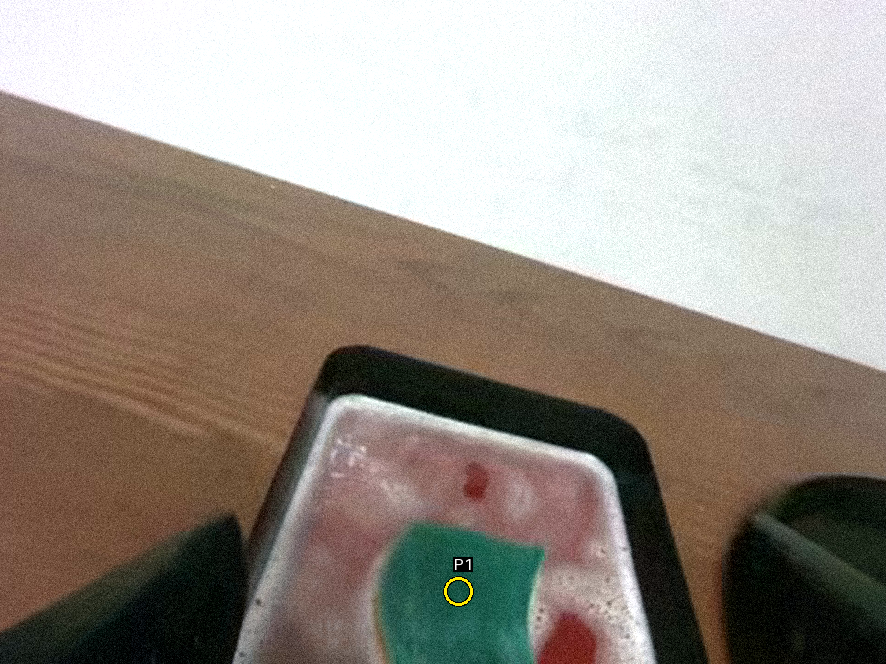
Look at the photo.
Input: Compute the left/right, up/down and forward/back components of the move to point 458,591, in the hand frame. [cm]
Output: 1.2 left, 12.5 down, 9.8 forward
